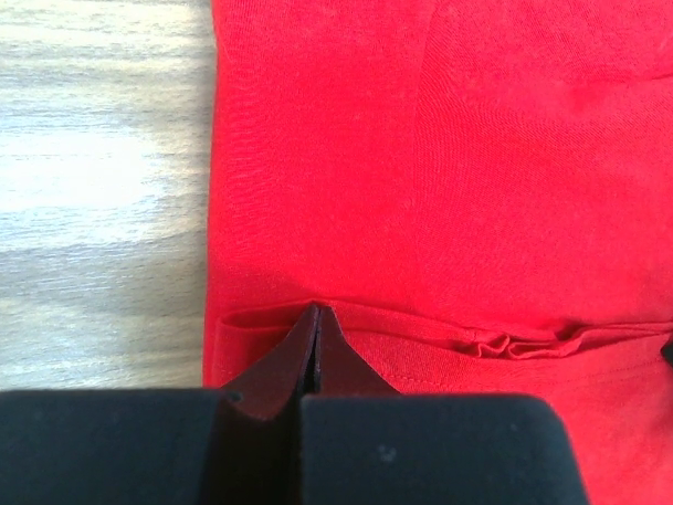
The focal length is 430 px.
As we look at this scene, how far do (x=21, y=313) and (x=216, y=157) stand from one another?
75mm

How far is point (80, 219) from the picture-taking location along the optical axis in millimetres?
128

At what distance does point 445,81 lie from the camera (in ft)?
0.482

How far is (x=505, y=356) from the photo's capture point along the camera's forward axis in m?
0.175

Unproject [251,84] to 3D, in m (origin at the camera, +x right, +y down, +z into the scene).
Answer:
(-0.026, -0.050, 0.131)

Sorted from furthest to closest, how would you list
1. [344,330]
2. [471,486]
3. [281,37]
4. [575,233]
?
[575,233] → [344,330] → [281,37] → [471,486]

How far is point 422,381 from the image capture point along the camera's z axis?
16.5cm

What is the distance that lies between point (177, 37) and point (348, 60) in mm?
51

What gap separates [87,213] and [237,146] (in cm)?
4.9

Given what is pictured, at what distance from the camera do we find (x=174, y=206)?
0.443ft

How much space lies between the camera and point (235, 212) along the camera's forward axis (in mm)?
136

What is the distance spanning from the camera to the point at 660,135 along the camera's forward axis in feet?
0.575

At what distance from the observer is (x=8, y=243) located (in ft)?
0.407

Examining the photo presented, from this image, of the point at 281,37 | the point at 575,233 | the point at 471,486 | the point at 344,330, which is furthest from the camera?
the point at 575,233

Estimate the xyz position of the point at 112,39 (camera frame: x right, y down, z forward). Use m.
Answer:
(-0.063, -0.060, 0.122)

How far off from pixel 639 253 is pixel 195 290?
18.4 centimetres

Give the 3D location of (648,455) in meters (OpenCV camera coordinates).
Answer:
(0.157, 0.102, 0.214)

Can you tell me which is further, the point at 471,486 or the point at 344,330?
the point at 344,330

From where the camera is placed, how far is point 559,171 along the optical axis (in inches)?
6.55

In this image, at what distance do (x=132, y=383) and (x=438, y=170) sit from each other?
0.128m

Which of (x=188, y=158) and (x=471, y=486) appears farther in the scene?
(x=188, y=158)

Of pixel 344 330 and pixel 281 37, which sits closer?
pixel 281 37

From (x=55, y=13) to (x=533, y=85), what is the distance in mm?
152
